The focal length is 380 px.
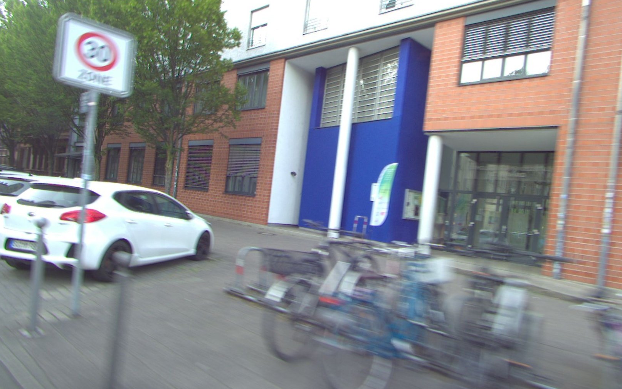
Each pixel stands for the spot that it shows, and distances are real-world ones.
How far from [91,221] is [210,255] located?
3.55m

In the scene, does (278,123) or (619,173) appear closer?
(619,173)

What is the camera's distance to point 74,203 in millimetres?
5595

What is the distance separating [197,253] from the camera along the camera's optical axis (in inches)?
328

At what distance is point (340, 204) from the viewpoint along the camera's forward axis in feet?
46.0

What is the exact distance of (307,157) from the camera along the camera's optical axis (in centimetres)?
1662

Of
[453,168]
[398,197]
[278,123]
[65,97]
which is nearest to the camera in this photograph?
[398,197]

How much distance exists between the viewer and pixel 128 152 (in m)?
25.7

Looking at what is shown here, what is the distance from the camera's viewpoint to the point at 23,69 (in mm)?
17330

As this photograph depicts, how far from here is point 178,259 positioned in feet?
27.1

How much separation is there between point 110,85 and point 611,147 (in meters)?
10.1

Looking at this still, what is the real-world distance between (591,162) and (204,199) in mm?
15885

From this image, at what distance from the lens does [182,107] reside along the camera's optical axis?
13.8m

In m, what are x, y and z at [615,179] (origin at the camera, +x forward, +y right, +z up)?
(8.36, 6.87, 0.34)

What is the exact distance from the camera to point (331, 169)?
602 inches

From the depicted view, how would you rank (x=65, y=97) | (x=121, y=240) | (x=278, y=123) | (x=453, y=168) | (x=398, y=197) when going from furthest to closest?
(x=65, y=97) → (x=278, y=123) → (x=453, y=168) → (x=398, y=197) → (x=121, y=240)

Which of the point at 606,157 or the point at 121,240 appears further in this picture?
the point at 606,157

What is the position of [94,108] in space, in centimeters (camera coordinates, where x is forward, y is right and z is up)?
(1771, -975, 371)

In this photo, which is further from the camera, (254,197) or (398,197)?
(254,197)

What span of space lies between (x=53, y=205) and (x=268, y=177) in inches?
432

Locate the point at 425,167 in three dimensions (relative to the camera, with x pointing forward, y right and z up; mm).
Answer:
(13678, 4146, 941)

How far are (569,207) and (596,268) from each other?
4.88 feet

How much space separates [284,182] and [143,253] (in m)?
10.6
